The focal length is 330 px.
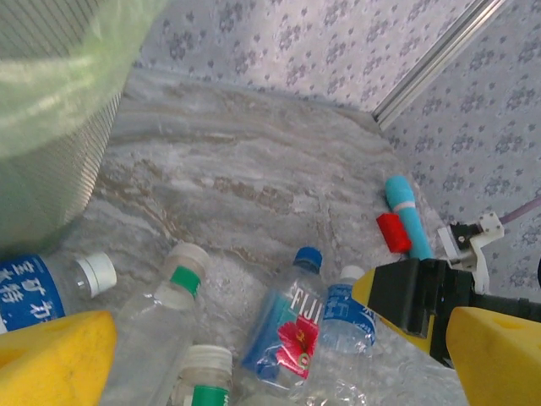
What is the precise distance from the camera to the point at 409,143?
0.817 meters

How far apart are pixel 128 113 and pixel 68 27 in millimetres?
326

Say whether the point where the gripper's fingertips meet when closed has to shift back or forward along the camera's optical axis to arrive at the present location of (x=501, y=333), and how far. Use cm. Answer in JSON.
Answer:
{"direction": "back", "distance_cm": 2.1}

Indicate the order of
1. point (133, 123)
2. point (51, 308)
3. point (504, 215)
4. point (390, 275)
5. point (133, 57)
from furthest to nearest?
1. point (504, 215)
2. point (133, 123)
3. point (390, 275)
4. point (51, 308)
5. point (133, 57)

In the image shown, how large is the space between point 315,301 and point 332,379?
93 millimetres

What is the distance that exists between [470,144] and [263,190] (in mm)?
511

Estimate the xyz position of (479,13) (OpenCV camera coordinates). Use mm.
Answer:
(410, -379, 656)

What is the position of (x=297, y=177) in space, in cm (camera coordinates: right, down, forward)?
(3.5, -4.1, 51.4)

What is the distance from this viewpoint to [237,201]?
42.4 cm

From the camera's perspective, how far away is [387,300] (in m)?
0.271

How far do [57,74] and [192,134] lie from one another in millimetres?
331

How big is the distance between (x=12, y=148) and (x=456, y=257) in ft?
1.106

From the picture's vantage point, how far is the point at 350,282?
37.1cm

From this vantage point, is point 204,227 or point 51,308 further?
point 204,227

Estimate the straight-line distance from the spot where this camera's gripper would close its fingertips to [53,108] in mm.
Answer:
125

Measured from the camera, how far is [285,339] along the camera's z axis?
0.937ft

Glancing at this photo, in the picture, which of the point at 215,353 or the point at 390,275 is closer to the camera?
the point at 215,353

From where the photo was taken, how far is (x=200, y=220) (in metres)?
0.379

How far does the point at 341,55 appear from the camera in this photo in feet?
2.117

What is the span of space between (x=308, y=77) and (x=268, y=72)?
0.307 feet

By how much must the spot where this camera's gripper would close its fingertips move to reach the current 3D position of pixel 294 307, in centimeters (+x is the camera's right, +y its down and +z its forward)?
(1.7, 6.3, 21.8)

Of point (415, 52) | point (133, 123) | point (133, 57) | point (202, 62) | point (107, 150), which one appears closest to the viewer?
point (133, 57)

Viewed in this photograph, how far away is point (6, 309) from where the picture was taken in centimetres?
19.5

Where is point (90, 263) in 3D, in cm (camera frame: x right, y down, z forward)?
(-13.9, 4.5, 24.8)

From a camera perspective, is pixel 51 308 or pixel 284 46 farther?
pixel 284 46

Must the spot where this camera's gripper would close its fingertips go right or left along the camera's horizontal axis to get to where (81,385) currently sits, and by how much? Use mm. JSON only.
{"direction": "left", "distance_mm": 48}

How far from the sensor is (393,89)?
0.806 metres
